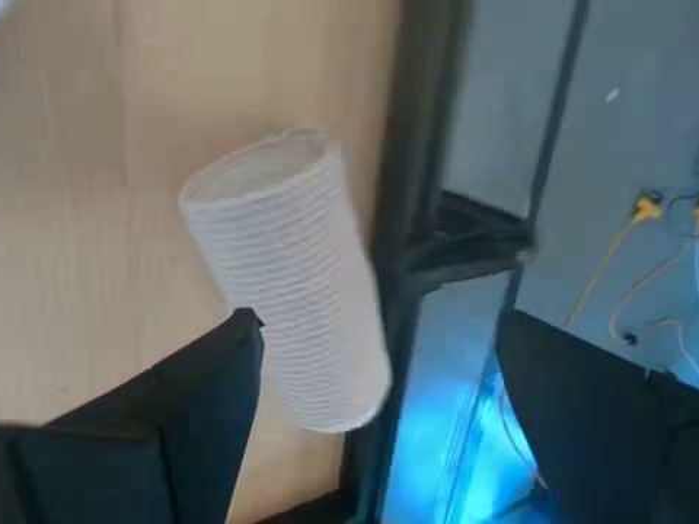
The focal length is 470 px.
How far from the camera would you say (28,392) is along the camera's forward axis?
0.145 metres

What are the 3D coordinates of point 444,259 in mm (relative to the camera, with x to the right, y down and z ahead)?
(40, -1, 205)

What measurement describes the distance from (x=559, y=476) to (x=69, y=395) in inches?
5.79

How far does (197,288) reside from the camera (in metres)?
0.165

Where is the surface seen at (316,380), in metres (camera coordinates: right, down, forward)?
(-0.012, 0.042, 0.166)

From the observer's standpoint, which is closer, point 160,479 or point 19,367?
point 160,479

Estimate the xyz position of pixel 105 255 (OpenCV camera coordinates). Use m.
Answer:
(-0.076, -0.002, 0.143)

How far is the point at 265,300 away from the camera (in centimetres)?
14.8

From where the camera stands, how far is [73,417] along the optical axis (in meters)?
0.060

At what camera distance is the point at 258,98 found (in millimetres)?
150

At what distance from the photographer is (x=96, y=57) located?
12.3 cm

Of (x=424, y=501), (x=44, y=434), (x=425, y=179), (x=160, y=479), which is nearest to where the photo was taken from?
(x=44, y=434)

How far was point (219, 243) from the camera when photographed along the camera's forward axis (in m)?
0.140

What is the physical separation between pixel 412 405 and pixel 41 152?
0.663ft

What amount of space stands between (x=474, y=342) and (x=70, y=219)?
0.673 ft

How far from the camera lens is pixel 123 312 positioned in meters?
0.153

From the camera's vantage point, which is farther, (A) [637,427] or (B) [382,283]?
(B) [382,283]

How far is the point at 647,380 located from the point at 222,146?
0.128m

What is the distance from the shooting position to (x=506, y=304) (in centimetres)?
27.0

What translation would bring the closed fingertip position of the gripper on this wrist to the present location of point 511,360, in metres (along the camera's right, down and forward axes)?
(0.027, 0.001, -0.012)

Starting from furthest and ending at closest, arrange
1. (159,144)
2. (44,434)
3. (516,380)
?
1. (159,144)
2. (516,380)
3. (44,434)

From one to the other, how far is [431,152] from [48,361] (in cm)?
15.1

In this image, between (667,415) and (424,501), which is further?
(424,501)

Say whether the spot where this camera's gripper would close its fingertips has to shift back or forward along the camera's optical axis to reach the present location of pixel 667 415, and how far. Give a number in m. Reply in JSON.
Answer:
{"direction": "back", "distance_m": 0.045}

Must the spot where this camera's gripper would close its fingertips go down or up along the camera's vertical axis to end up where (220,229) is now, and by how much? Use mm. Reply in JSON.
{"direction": "up", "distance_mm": 28}

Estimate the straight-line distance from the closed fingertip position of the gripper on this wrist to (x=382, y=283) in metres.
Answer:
0.093

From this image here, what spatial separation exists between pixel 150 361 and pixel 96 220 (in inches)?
2.18
